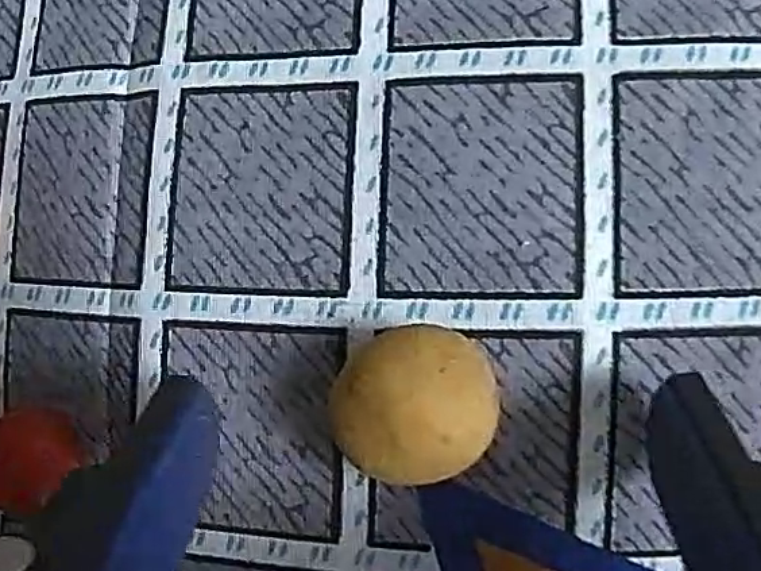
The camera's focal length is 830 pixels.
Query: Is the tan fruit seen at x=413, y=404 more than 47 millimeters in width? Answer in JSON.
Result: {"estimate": false}
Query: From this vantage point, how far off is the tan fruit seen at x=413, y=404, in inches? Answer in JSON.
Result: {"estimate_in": 4.6}
